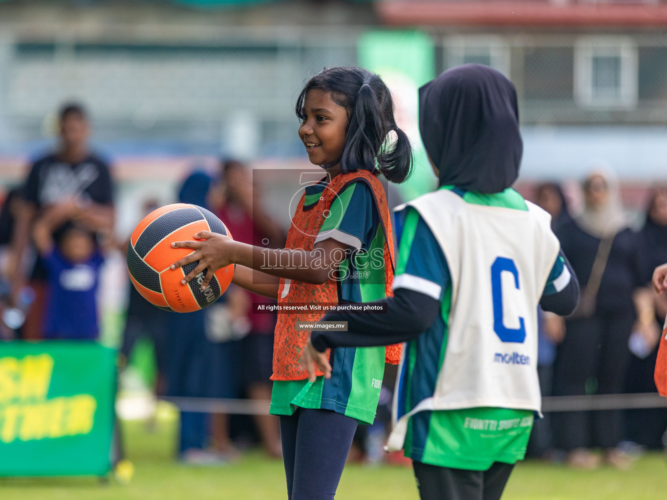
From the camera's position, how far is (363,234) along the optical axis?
512 cm

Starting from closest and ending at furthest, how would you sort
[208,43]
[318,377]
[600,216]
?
[318,377] → [600,216] → [208,43]

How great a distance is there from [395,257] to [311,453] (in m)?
1.22

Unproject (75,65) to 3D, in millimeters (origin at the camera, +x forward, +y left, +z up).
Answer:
(32334, 5141, 3685)

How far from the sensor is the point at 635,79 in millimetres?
26088

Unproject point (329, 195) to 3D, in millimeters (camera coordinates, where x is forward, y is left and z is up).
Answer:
(5344, 14, 179)

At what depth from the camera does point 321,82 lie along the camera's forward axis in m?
5.39

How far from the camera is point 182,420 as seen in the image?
13623 mm

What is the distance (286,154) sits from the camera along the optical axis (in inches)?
985

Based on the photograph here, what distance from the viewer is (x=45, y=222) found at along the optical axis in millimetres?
12630

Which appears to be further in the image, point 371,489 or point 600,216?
point 600,216

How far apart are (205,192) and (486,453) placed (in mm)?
8790

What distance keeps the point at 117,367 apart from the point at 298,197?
587 cm

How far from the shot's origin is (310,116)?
17.7ft

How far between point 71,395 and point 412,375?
7238 millimetres

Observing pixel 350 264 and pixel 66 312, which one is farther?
pixel 66 312

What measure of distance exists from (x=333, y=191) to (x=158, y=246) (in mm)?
620

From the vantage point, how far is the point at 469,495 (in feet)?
16.1

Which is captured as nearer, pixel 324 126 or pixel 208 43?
pixel 324 126

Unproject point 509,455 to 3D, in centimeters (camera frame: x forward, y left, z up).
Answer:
(498, -54, -63)

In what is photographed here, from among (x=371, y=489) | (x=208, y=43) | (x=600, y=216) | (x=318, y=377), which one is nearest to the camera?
(x=318, y=377)

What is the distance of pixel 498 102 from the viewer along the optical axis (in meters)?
4.98

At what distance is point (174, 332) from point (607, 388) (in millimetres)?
3786
